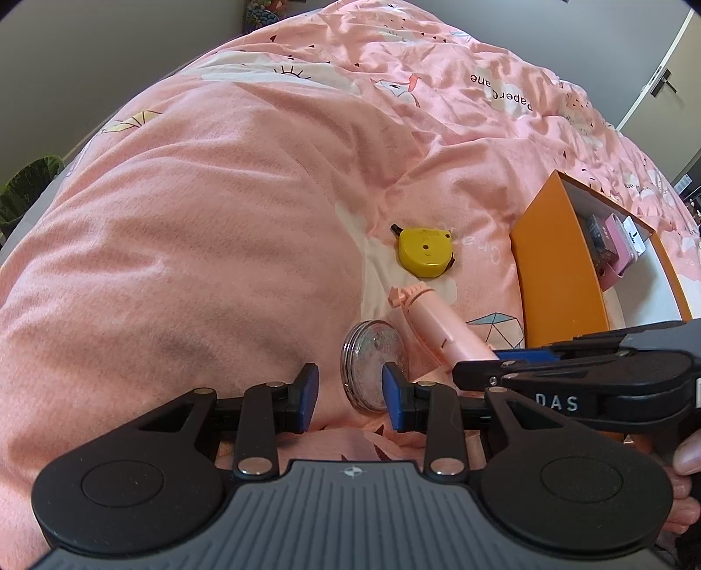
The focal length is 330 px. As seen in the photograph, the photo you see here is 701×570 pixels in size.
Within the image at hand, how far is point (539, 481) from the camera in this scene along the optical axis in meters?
0.049

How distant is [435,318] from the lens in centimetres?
22.4

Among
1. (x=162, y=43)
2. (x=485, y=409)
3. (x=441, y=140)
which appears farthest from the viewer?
(x=162, y=43)

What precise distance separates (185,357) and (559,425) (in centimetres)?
12.1

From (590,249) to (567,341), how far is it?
208mm

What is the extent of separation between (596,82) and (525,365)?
7.491ft

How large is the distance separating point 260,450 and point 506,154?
46.9cm

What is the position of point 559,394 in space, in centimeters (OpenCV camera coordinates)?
(8.5, 4.2, 11.1)

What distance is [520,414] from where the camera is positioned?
8.2cm

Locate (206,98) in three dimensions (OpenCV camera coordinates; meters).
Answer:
(-0.106, -0.140, 0.190)

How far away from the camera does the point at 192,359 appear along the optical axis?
0.108 metres

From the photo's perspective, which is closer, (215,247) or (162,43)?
(215,247)

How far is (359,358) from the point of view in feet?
0.743

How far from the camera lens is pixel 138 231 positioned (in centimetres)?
11.5

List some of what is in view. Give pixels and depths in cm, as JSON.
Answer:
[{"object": "pink bedding", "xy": [197, 263], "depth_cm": 12.3}, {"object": "compact", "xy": [373, 364], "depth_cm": 23.5}, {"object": "stick", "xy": [438, 325], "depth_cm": 21.9}, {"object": "orange box", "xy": [552, 263], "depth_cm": 27.6}]

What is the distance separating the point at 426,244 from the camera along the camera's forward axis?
30.6 centimetres

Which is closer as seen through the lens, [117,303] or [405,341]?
[117,303]

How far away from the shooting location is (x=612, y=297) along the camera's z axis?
1.201 ft
